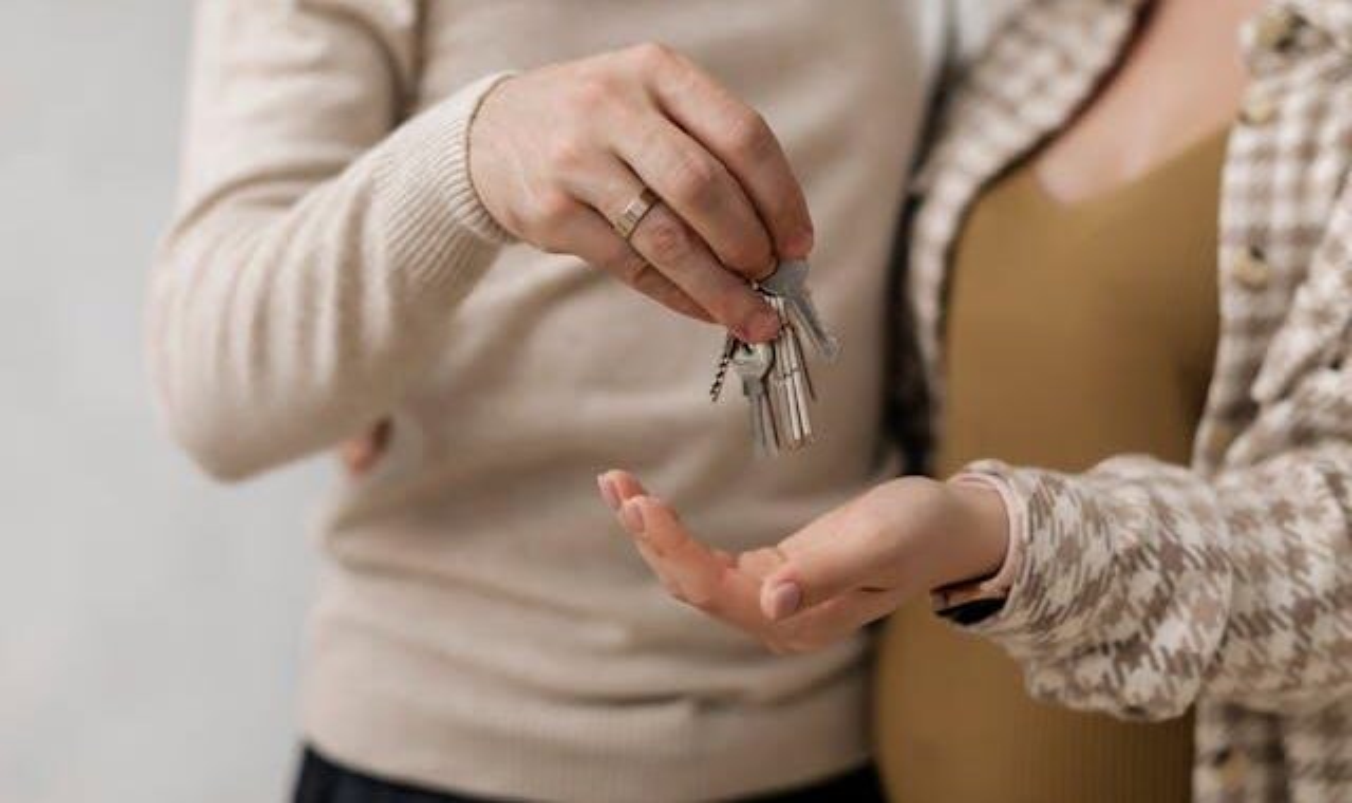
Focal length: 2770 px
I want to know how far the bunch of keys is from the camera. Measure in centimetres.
Measured from the camera, the bunch of keys is 97.4 centimetres away.
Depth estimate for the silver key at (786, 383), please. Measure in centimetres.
The camera's distance to the silver key at (786, 383) comes out to 97.5 centimetres.
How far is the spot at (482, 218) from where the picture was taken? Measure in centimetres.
In camera coordinates, the spot at (482, 218) has a depth of 102.6 centimetres.
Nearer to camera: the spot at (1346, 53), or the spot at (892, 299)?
Comparing how far the spot at (1346, 53) and the spot at (892, 299) are from the camera, the nearer is the spot at (1346, 53).
